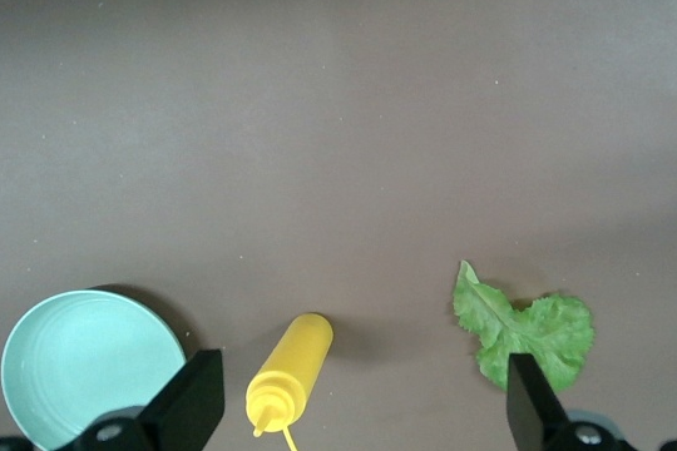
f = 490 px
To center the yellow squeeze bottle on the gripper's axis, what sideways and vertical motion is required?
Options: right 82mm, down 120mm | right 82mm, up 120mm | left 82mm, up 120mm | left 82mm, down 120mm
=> left 82mm, down 120mm
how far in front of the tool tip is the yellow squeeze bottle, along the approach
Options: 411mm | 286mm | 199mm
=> 199mm
